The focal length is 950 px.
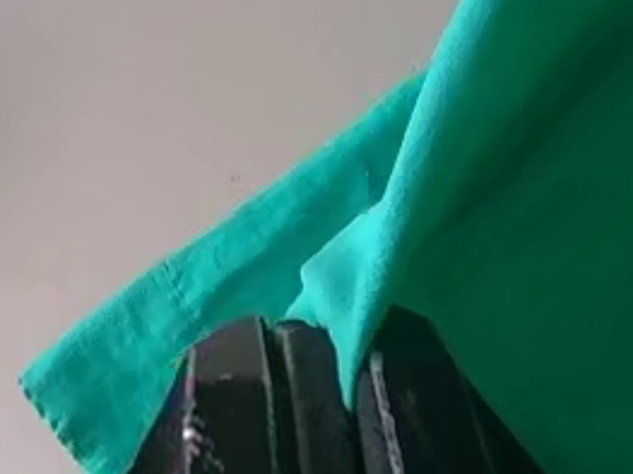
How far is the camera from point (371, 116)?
14.1 centimetres

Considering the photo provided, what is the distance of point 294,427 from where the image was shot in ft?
0.23

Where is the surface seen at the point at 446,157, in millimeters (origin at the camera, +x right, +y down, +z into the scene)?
(13, -8, 101)

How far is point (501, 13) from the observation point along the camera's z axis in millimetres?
103

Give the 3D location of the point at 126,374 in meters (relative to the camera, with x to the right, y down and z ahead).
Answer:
(-0.026, 0.019, 0.128)

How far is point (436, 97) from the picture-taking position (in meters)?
0.10

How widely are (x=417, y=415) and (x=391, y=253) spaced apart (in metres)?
0.02

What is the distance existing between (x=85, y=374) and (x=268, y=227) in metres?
0.03

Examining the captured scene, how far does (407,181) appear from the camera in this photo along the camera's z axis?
3.79 inches

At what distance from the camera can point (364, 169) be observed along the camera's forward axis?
13.3 cm

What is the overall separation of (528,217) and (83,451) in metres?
0.07

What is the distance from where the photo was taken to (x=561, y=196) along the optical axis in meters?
0.11

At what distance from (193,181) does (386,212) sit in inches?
2.86

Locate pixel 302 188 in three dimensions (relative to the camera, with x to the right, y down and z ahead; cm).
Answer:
(-0.2, -0.6, 13.1)

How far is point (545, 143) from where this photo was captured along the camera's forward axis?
0.12m

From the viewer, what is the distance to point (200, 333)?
0.13m
